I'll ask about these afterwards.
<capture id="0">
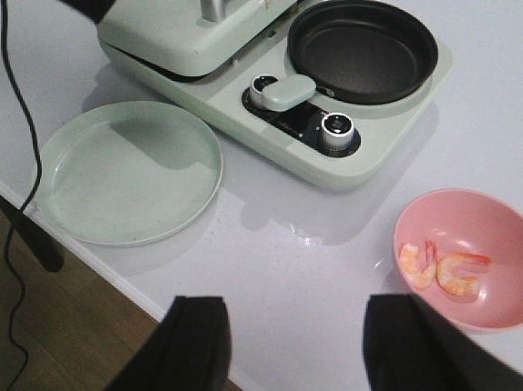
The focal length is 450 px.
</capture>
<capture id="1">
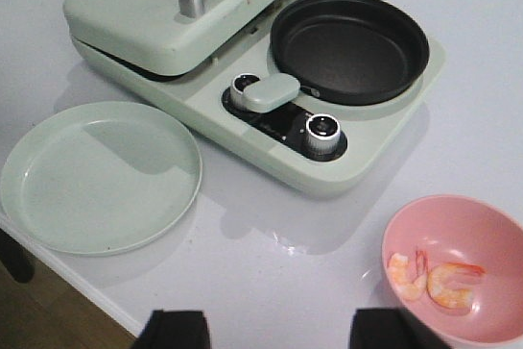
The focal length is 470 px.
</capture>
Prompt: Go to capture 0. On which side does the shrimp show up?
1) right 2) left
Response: 1

